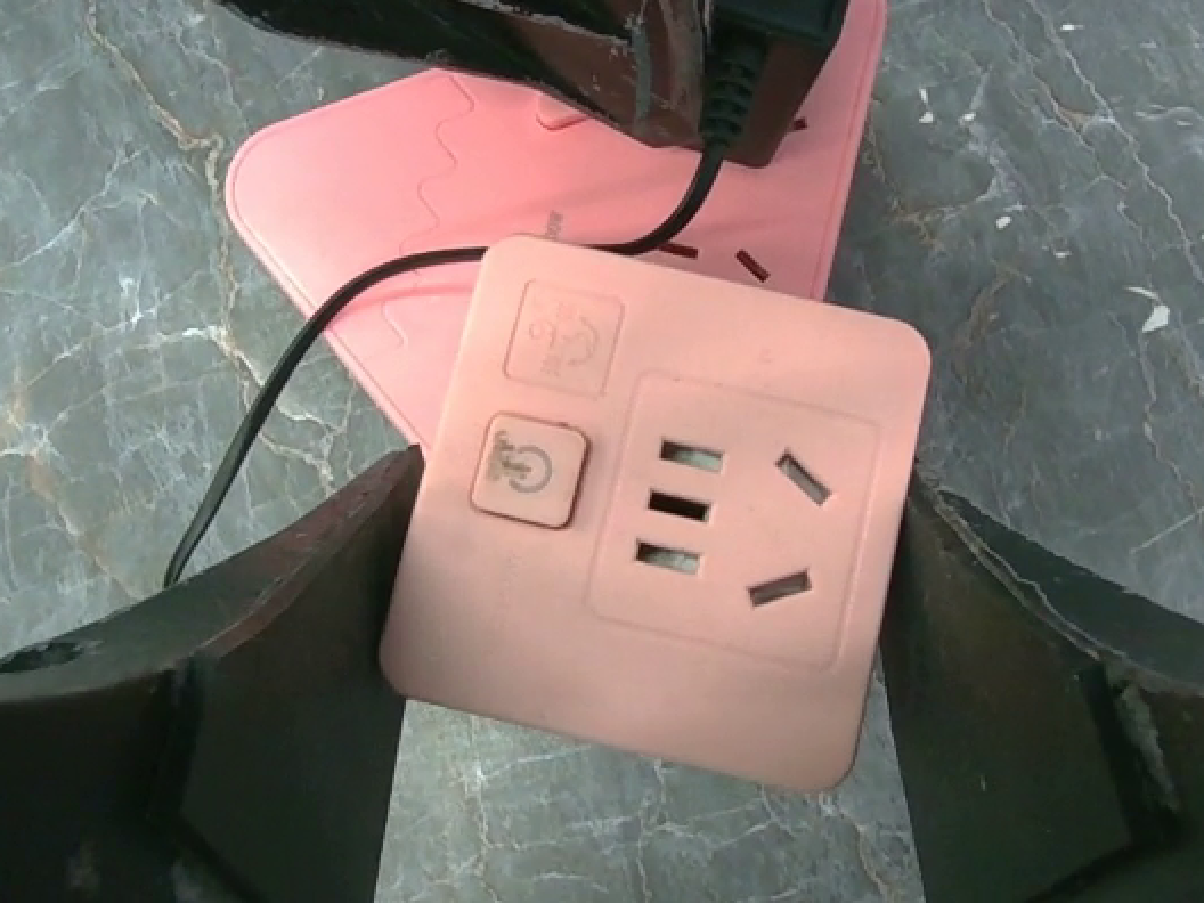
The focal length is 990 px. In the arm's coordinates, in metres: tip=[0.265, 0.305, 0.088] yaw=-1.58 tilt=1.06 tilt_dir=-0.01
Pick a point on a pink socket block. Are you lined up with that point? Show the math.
Pink socket block: at (646, 573)
Where the gripper would land if lowered straight down: (648, 469)
Gap right in the image ≈ -0.001 m
Gap up in the image ≈ -0.014 m
Image right, in the arm's axes = (cos(yaw), sin(yaw)) = (cos(-1.58), sin(-1.58)) = (-0.009, -1.000)
Image up, in the arm's axes = (-sin(yaw), cos(yaw)) = (1.000, -0.009)
Move = gap right × image right + gap up × image up = -0.001 × (-0.009, -1.000) + (-0.014) × (1.000, -0.009) = (-0.014, 0.001) m
New position = tip + move = (0.265, 0.305) + (-0.014, 0.001) = (0.251, 0.306) m
Length of the move = √((-0.014)² + 0.001²) = 0.014 m
Lined up (within 0.02 m)? 0.014 < 0.02, so yes
